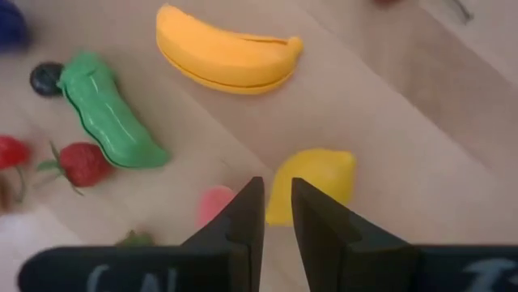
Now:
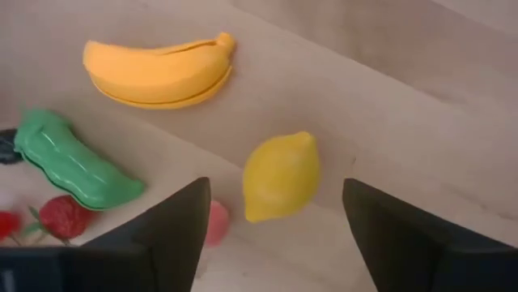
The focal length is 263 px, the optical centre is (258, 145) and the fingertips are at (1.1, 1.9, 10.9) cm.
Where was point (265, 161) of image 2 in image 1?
[302, 169]
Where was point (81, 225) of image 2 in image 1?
[96, 177]
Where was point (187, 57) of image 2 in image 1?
[259, 48]
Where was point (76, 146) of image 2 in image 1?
[117, 99]
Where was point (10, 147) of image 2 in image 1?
[50, 79]
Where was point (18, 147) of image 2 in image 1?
[62, 83]
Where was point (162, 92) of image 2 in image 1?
[223, 73]
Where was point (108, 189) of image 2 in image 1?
[135, 149]
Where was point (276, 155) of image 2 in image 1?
[315, 166]
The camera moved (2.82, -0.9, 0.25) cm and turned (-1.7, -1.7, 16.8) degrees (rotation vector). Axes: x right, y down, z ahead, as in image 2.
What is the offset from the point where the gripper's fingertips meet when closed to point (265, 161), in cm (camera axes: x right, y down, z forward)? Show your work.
In image 1: (302, 169)
Lens distortion: small
Corrected for the turn = (302, 169) rotated by (1.7, 1.7, -16.8) degrees = (314, 146)
Shift in x = 314 − 265 = 49 px
Pixels from centre = 314 − 258 = 56 px
Depth = (focal length × move right − pixels from centre × move ahead) / shift = (263 × 2.82 − 56 × 0.25) / 49 = (741.66 − 14) / 49 = 727.66 / 49 = 14.9 cm
Right of the camera = (x − centre x) × depth / focal length = (265 − 258) × 14.9 / 263 = 0.4 cm
Down from the camera = (y − centre y) × depth / focal length = (161 − 145) × 14.9 / 263 = 0.9 cm
From the fingertips = (right, down, depth) − fingertips = (0.4, 0.9, 14.9) − (1.1, 1.9, 10.9) = (-0.7, -1.0, 4.0) cm
Would the fingertips close on that exact spot? no
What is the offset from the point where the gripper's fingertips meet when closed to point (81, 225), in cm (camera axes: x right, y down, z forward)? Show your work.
In image 1: (96, 177)
Lens distortion: small
Corrected for the turn = (96, 177) rotated by (1.7, 1.7, -16.8) degrees = (122, 212)
Shift in x = 122 − 81 = 41 px
Pixels from centre = 122 − 258 = -136 px
Depth = (focal length × move right − pixels from centre × move ahead) / shift = (263 × 2.82 − (-136) × 0.25) / 41 = (741.66 − (-34)) / 41 = 775.66 / 41 = 18.9 cm
Right of the camera ≈ -12.9 cm
Down from the camera ≈ 5.9 cm
From the fingertips = (right, down, depth) − fingertips = (-12.9, 5.9, 18.9) − (1.1, 1.9, 10.9) = (-14.0, 4.0, 8.0) cm
Would the fingertips close on that exact spot? no
